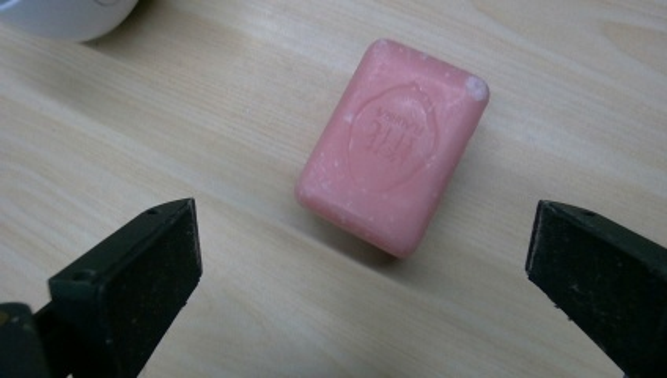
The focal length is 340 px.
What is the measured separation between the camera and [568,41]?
6.00 inches

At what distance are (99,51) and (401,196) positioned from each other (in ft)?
0.583

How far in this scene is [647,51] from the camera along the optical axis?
0.485 ft

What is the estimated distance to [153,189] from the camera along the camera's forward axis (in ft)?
0.549

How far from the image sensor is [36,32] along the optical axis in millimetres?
144

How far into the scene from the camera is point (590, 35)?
0.152m

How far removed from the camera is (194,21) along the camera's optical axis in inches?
6.98

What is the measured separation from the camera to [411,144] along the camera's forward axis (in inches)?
4.96

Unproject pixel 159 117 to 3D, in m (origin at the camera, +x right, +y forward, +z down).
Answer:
(-0.088, 0.172, -0.036)

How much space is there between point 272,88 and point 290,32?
0.099 feet

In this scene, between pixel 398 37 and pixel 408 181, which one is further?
pixel 398 37

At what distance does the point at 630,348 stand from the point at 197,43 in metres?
0.198

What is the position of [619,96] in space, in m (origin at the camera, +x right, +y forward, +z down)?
(0.124, 0.147, -0.040)

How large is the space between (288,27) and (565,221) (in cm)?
14.8

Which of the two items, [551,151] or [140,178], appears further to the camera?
[140,178]

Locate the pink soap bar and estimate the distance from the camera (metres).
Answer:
(390, 145), 0.127 metres

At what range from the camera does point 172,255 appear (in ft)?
0.254

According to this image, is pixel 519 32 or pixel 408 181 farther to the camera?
pixel 519 32
